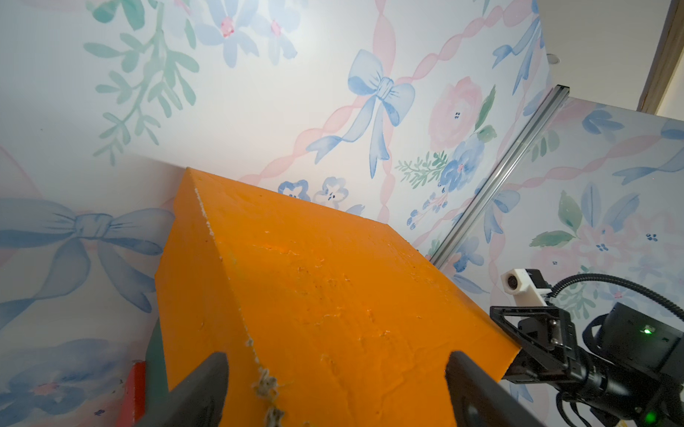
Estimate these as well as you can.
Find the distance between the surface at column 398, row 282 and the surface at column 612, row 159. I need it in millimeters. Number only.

641

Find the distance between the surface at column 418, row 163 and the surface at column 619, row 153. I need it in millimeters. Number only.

457

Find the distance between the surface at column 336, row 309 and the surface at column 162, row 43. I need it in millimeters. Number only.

255

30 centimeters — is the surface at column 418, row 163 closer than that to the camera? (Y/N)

N

